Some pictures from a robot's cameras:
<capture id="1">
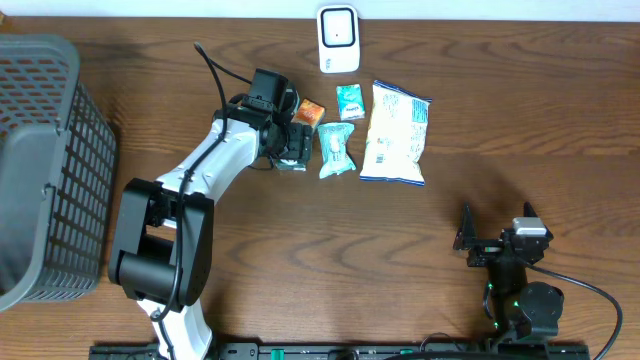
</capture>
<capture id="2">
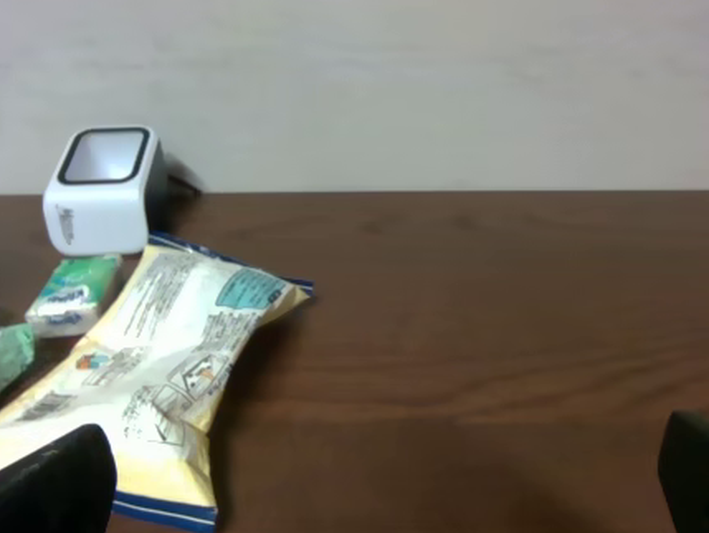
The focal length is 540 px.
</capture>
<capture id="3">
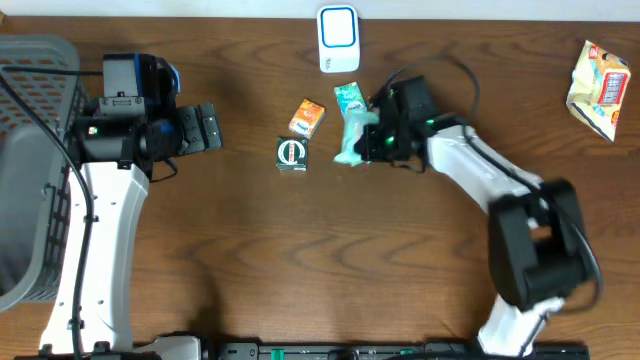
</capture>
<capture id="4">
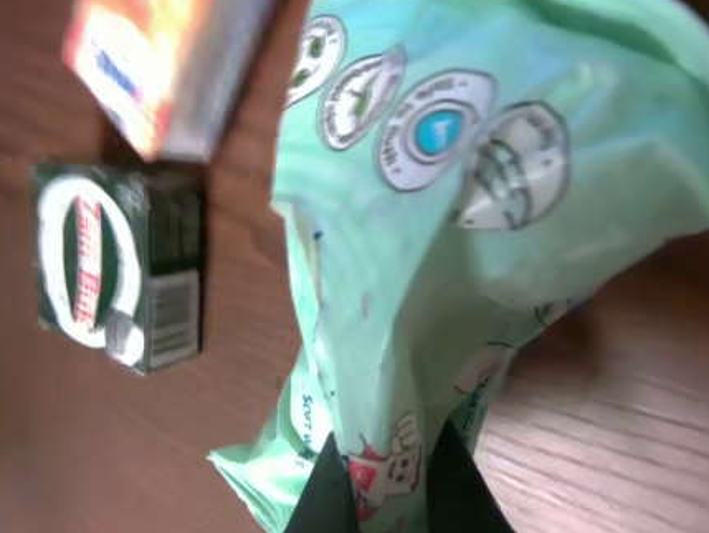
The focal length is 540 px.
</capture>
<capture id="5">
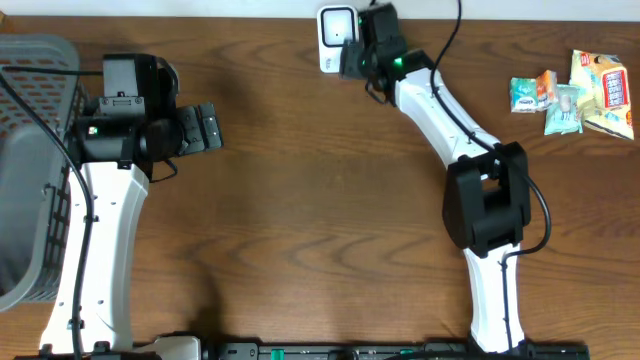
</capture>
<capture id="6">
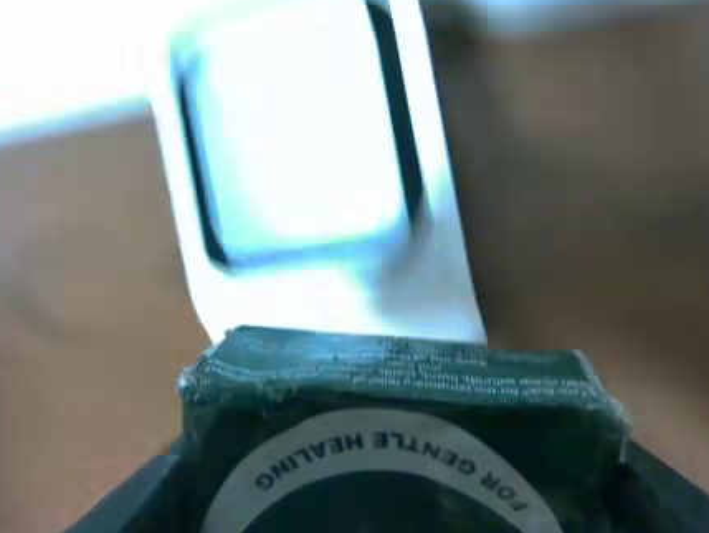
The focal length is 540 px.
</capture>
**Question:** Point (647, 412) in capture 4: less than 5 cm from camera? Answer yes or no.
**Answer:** no

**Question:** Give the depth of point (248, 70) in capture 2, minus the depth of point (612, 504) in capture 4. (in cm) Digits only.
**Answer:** 43.1

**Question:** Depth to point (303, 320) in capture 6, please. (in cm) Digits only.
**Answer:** 15.4

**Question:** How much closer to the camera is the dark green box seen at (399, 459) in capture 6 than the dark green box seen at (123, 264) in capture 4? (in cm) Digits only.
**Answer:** 10.0

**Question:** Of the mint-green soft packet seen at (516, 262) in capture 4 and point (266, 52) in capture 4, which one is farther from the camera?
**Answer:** point (266, 52) in capture 4

